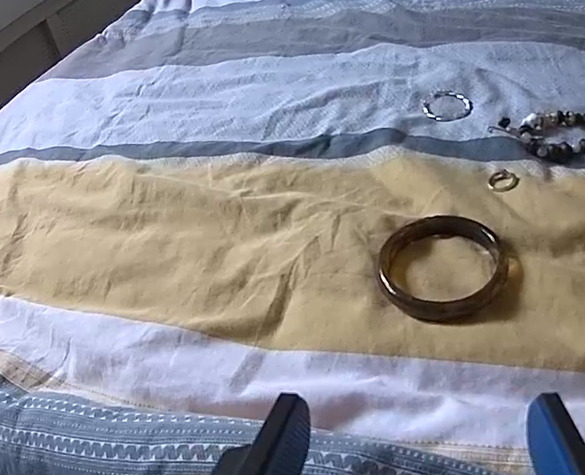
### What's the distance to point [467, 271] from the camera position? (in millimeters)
The depth is 264 mm.

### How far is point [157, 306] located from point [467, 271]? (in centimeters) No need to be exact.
Roughly 20 cm in a straight line.

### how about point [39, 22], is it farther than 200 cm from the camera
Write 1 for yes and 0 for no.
0

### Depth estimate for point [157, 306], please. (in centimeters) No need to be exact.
32 cm.

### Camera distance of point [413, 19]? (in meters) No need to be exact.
0.57 m or so.

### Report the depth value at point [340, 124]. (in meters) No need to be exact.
0.41 m or so.

